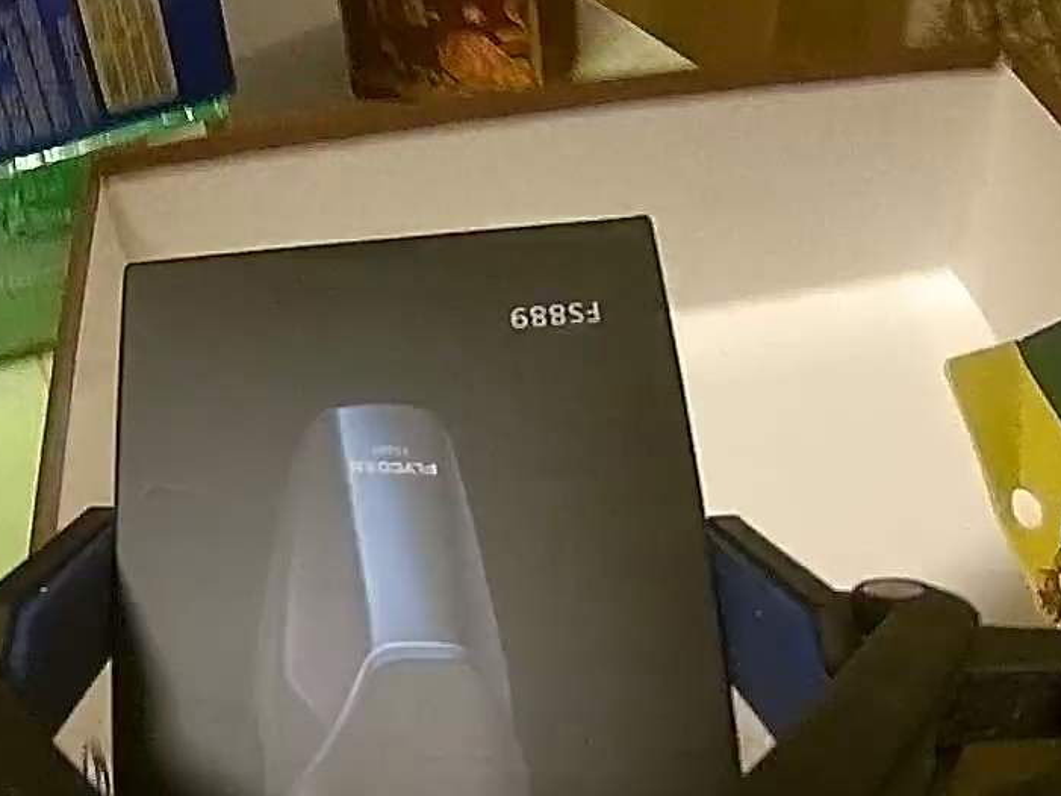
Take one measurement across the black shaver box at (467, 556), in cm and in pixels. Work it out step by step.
Actual size ≈ 7.3 cm
Edges: (120, 587), (702, 536)
Apparent size = √((702 - 120)² + (587 - 536)²) = 584 px
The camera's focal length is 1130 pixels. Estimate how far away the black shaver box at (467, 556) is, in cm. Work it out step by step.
Depth = focal length · actual size / apparent size = 1130 · 7.3 / 584 = 14.1 cm
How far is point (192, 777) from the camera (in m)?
0.12
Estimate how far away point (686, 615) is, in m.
0.13
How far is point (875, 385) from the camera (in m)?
0.42
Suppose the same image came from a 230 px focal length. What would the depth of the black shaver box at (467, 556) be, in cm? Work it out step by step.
Depth = focal length · actual size / apparent size = 230 · 7.3 / 584 = 2.9 cm
